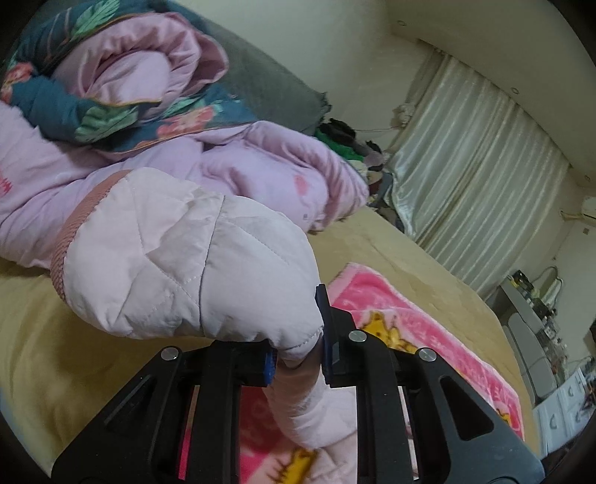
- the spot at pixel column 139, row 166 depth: 0.277 m
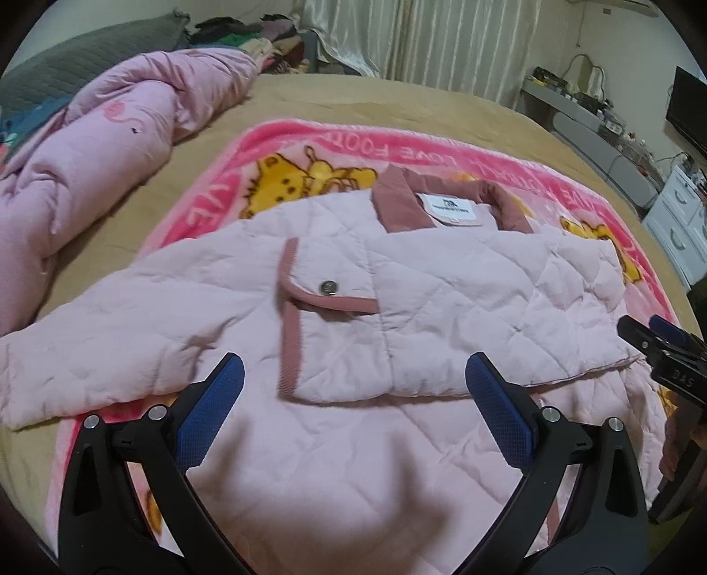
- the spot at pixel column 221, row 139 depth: 0.550 m
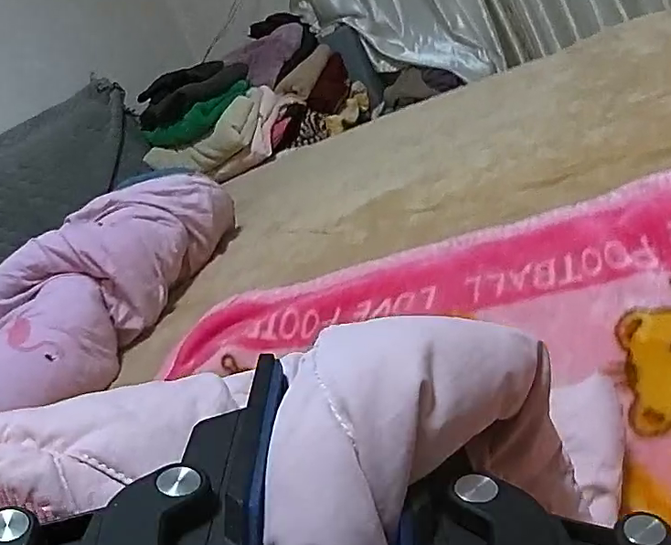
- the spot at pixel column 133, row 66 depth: 2.520 m
